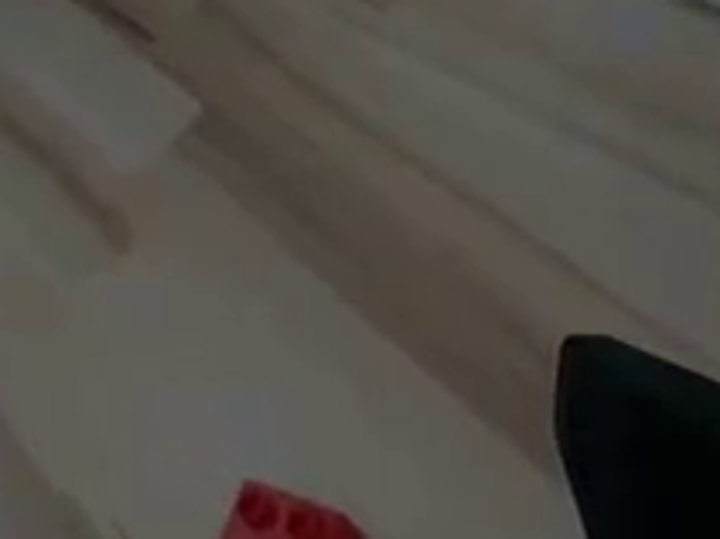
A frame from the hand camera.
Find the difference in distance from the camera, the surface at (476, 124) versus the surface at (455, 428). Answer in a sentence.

Behind the surface at (455, 428), at a greater camera distance, sits the surface at (476, 124), by 5.1 centimetres.

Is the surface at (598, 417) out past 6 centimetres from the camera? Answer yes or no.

Yes.

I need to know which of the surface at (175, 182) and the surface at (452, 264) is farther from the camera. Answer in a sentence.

Of the surface at (175, 182) and the surface at (452, 264), the one sitting further away is the surface at (175, 182).

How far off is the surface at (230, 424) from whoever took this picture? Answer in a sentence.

The surface at (230, 424) appears at a camera distance of 35.4 centimetres.

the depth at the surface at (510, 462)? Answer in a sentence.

The estimated depth of the surface at (510, 462) from the camera is 31.8 centimetres.

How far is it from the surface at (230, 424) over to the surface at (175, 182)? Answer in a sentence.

The surface at (230, 424) and the surface at (175, 182) are 10.5 centimetres apart.

